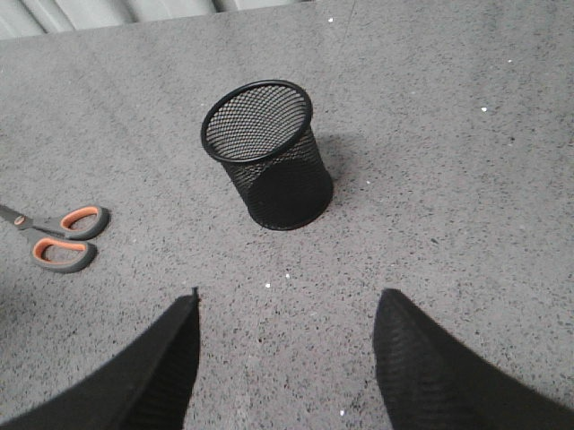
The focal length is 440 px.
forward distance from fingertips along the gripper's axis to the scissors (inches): 12.6
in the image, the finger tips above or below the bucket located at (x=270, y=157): below
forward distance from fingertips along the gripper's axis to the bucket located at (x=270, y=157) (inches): 7.8
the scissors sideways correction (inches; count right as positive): -9.0
